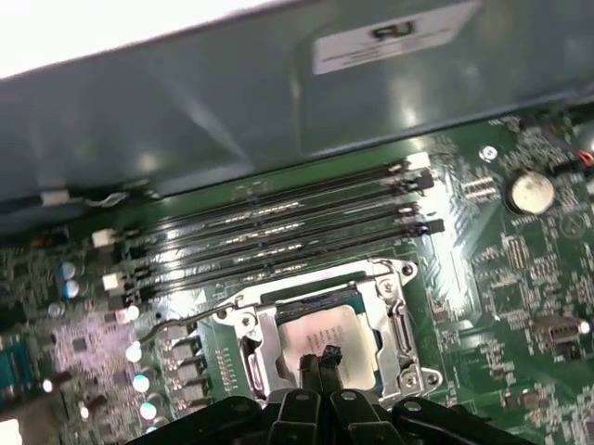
Where along the depth axis is point (531, 120), counting from the camera? Answer in a sentence.
Answer: The distance between the lens and point (531, 120) is 181 mm.
Tell me the distance between point (65, 174) and point (531, 120). Answer in a sentence.
Answer: Point (531, 120) lies at a distance from point (65, 174) of about 206 mm.
Work out how far point (122, 221) is from the camera's viewpoint. Answer in a sentence.
Answer: From the lens, point (122, 221) is about 186 mm away.
Point (80, 118) vs point (362, 352), which is nearer the lens? Answer in a sentence.
Answer: From the camera's viewpoint, the closer of point (80, 118) and point (362, 352) is point (80, 118).
